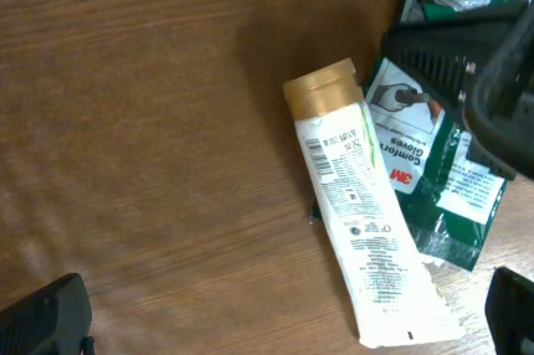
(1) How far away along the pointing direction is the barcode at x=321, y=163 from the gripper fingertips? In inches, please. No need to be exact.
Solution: 6
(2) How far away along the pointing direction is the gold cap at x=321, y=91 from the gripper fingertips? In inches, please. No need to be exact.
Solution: 6
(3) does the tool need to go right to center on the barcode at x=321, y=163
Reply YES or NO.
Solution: YES.
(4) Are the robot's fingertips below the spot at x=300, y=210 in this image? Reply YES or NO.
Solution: YES.
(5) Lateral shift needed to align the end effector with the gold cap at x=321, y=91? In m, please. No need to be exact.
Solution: 0.02 right
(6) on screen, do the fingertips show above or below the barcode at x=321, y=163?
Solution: Below.
